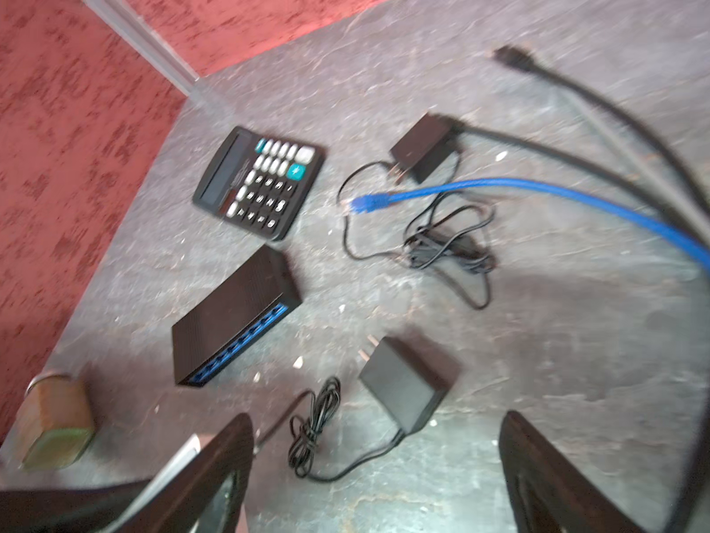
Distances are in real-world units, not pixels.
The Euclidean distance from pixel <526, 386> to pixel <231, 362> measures 26.6 centimetres.
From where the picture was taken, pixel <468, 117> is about 27.3 centimetres away.
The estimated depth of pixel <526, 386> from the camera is 18.0 centimetres.
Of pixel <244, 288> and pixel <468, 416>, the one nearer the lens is pixel <468, 416>.
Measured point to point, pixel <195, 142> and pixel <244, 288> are 39.3 centimetres apart.
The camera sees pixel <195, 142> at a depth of 56.1 centimetres.
